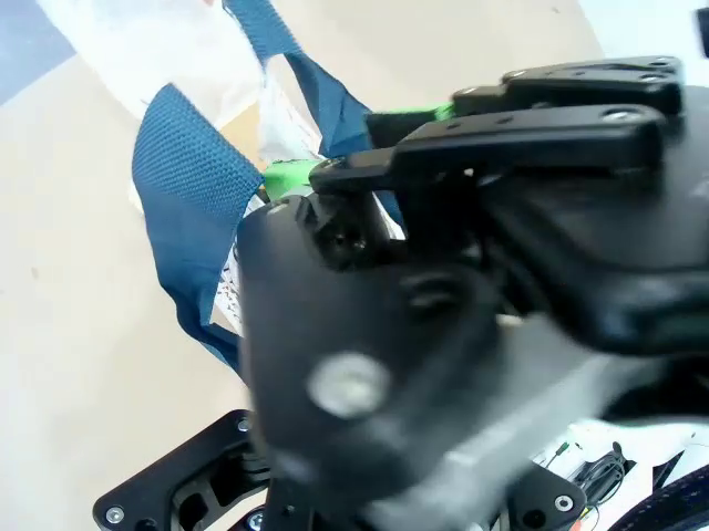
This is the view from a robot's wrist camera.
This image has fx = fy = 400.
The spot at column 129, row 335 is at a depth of 35.0 cm.
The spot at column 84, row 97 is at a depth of 31.6 cm.
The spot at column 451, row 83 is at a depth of 42.2 cm.
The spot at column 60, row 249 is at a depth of 32.4 cm.
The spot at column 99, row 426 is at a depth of 34.3 cm.
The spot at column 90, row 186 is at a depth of 32.8 cm.
